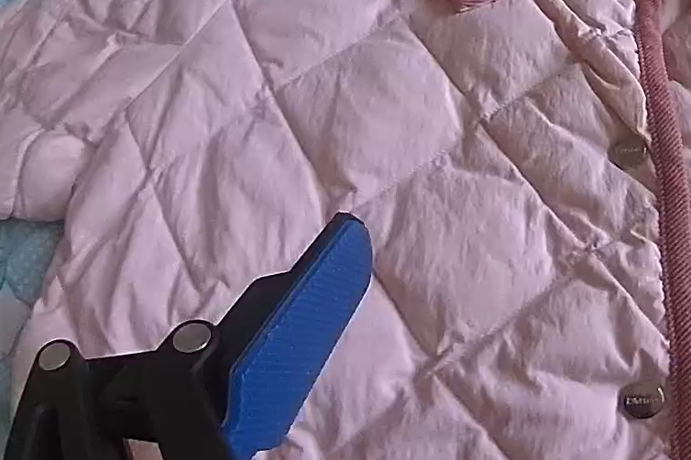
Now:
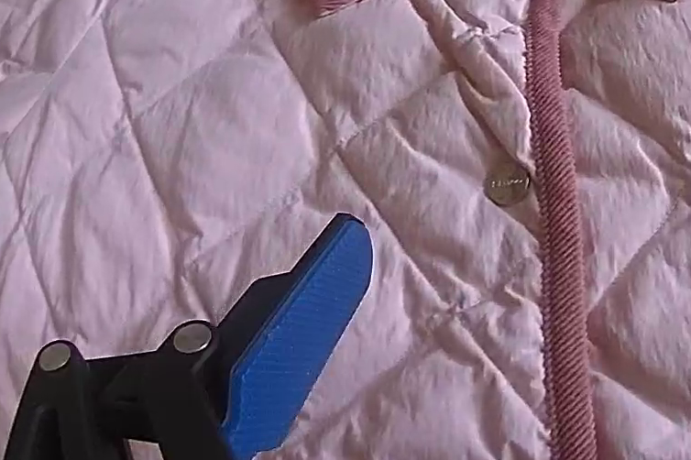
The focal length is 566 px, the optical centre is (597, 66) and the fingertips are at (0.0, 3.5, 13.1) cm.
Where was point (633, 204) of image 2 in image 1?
out of view
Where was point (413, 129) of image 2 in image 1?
[550, 107]
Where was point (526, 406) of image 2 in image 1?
[650, 322]
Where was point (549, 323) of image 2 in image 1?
[666, 257]
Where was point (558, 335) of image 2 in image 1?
[673, 267]
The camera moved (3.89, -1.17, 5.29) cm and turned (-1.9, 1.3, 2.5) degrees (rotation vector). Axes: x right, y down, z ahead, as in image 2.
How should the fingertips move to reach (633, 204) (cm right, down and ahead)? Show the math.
Same point in image 1: out of view, so can't triangulate
Depth by eye ≈ 18.2 cm
Right of the camera ≈ 1.2 cm
Down from the camera ≈ 4.6 cm
Offset = (right, down, depth) − fingertips = (1.2, 4.6, 18.2) − (0.0, 3.5, 13.1) = (1.2, 1.1, 5.1) cm
Between the fingers? no
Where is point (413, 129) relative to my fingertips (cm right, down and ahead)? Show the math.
Same point in image 1: (550, 107)
Lens distortion: small
Without the rotation = (550, 107) rotated by (1.9, -1.3, -2.5) degrees = (539, 91)
Parallax in x = 539 − 413 = 126 px
Pixels from centre = 539 − 597 = -58 px
Depth = (focal length × move right − pixels from centre × move ahead) / parallax = (566 × 3.89 − (-58) × 5.29) / 126 = (2201.74 − (-306.82)) / 126 = 2508.56 / 126 = 19.9 cm
Right of the camera ≈ -6.7 cm
Down from the camera ≈ 2.3 cm
Offset = (right, down, depth) − fingertips = (-6.7, 2.3, 19.9) − (0.0, 3.5, 13.1) = (-6.7, -1.2, 6.8) cm
Between the fingers? no
